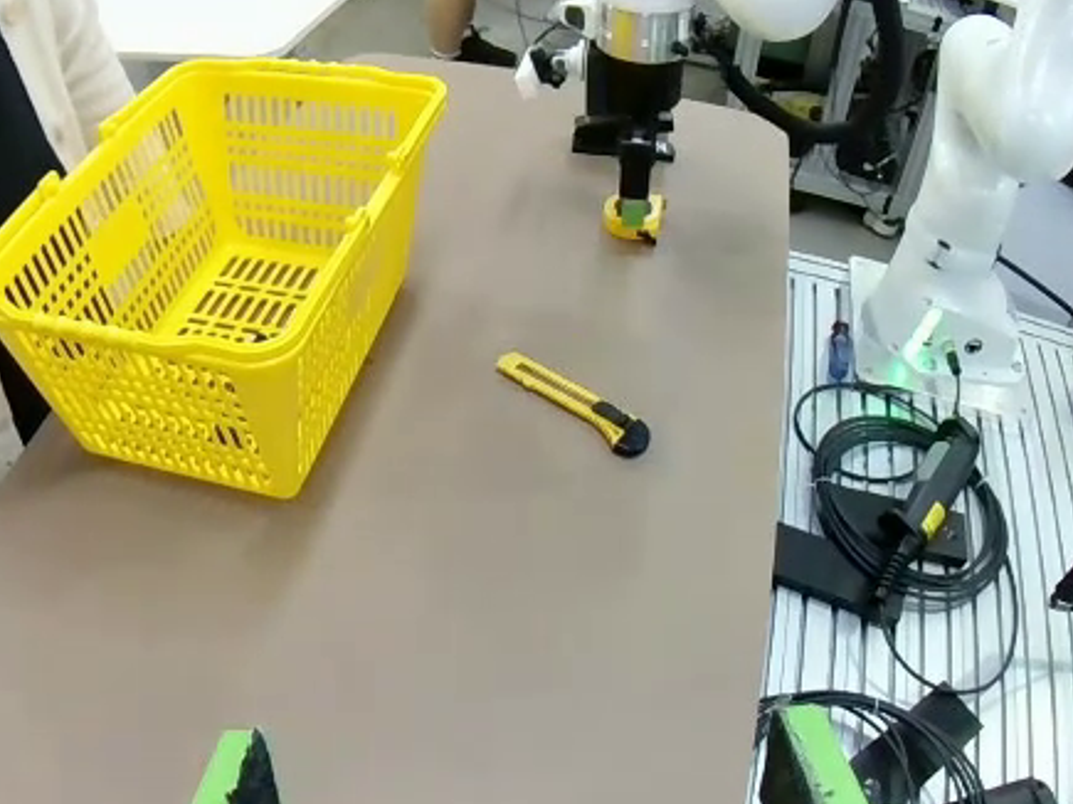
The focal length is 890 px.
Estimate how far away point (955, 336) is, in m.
0.922
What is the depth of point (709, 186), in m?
0.945
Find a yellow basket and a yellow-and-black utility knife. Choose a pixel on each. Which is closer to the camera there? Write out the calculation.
Yellow basket: at (193, 289), depth ≈ 78.1 cm
Yellow-and-black utility knife: at (622, 430), depth ≈ 69.3 cm
Depths: 69.3 < 78.1
Answer: yellow-and-black utility knife
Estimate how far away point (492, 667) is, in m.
0.573
